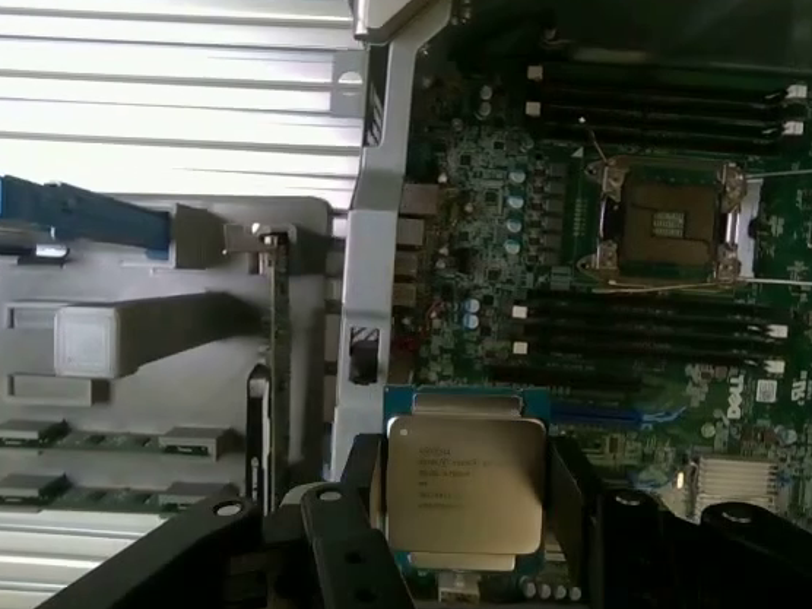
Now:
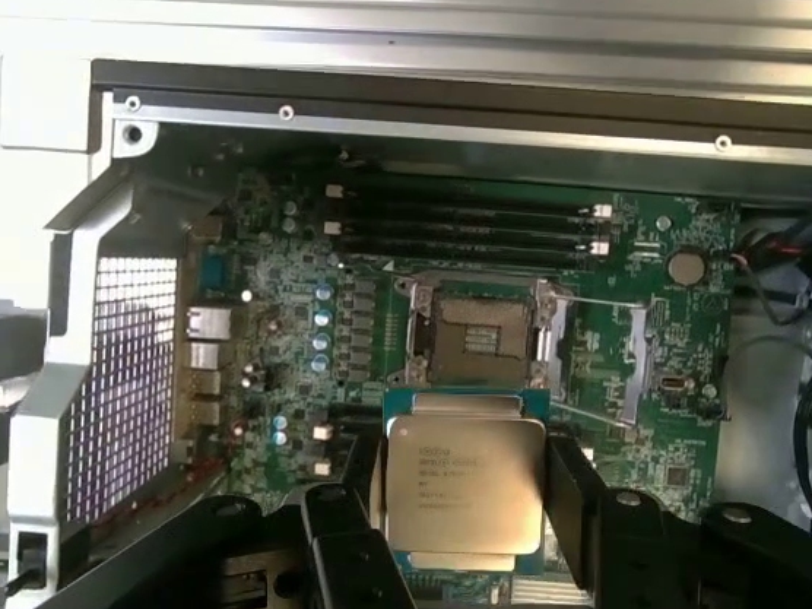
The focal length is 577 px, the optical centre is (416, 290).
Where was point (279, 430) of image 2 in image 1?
[472, 313]
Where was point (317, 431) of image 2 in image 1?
[517, 310]
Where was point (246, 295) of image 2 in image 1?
[442, 178]
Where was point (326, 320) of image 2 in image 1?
[520, 203]
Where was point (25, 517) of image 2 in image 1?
[359, 311]
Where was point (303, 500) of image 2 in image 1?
on the gripper
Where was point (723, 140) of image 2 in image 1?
out of view
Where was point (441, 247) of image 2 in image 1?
[631, 133]
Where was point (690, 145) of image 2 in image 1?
out of view
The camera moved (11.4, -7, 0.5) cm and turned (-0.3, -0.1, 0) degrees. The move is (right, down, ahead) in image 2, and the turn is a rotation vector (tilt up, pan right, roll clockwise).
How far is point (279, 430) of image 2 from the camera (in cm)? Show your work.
Match in image 1: (472, 313)
Lens distortion: small
Without the rotation = (472, 313) rotated by (0.3, 0.1, 0) degrees = (473, 310)
Shift in x = 473 - 279 = 194 px
Pixels from centre = 473 - 416 = 57 px
Depth = (focal length · move right - pixels from centre · move ahead) / shift = (577 · 11.4 - 57 · 0.5) / 194 = (6577.8 - 28.5) / 194 = 6549.3 / 194 = 33.8 cm
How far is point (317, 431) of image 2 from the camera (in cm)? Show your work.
Match in image 1: (517, 310)
Lens distortion: small
Without the rotation = (517, 310) rotated by (0.3, 0.1, 0) degrees = (518, 307)
Shift in x = 518 - 317 = 201 px
Pixels from centre = 518 - 416 = 102 px
Depth = (focal length · move right - pixels from centre · move ahead) / shift = (577 · 11.4 - 102 · 0.5) / 201 = (6577.8 - 51) / 201 = 6526.8 / 201 = 32.5 cm
